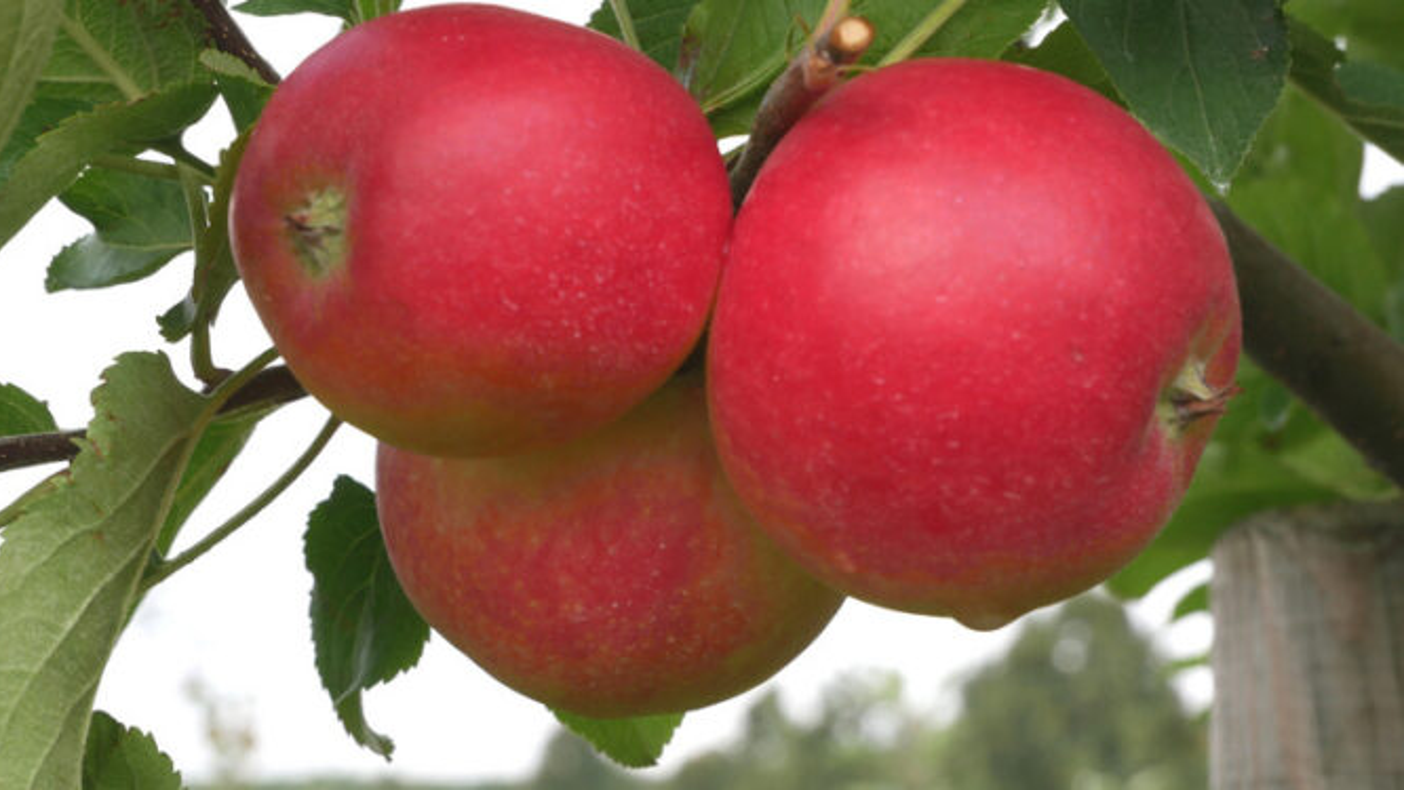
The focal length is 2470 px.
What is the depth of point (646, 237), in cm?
31.3
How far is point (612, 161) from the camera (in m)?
0.313
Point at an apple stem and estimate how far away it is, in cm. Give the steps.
Position in the image: (802, 87)
Endpoints: (730, 190), (852, 17)
Size in pixels = sqrt((852 - 730)^2 + (190 - 17)^2) = 212 px
Physical size: about 2.7 cm
Distance = focal length * physical size / size in pixels = 2470 * 2.7 / 212 = 31.5 cm
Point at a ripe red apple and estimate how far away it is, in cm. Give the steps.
Position in the image: (970, 338)
Endpoints: (915, 611), (1021, 68)
Size in pixels = sqrt((1021 - 915)^2 + (611 - 68)^2) = 553 px
Physical size: about 6.9 cm
Distance = focal length * physical size / size in pixels = 2470 * 6.9 / 553 = 30.8 cm
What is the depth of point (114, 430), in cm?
34.1
